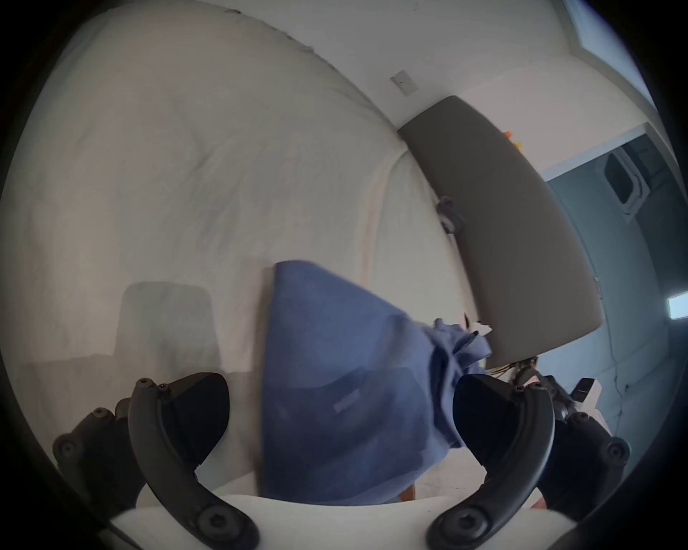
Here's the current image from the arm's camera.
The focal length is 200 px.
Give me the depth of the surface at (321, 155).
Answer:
21.2 cm
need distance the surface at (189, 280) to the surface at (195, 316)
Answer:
1.8 cm
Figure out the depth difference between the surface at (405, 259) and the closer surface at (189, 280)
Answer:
19.6 cm
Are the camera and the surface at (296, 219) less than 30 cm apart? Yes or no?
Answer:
yes
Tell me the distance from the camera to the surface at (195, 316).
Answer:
7.8 cm
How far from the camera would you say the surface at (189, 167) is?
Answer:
9.2 cm
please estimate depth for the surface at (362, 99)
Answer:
71.9 cm
